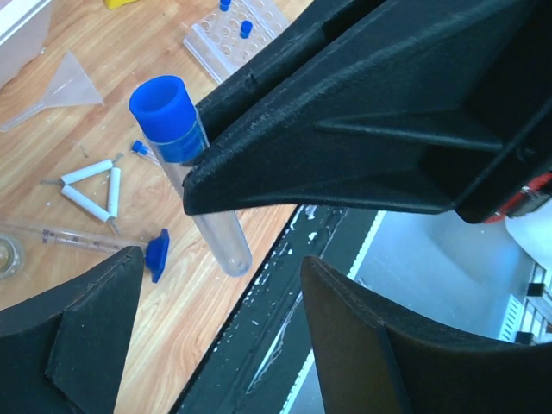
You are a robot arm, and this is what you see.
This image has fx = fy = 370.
Would a block dropped immediately to the image-left of the blue cap at (157, 249) crowd the space between the blue cap at (157, 249) and the funnel?
[A] yes
[B] no
[A] yes
If this photo were flipped top-to-bottom, would the blue cap at (157, 249) be to the left or right of the funnel?
[A] left
[B] right
[B] right
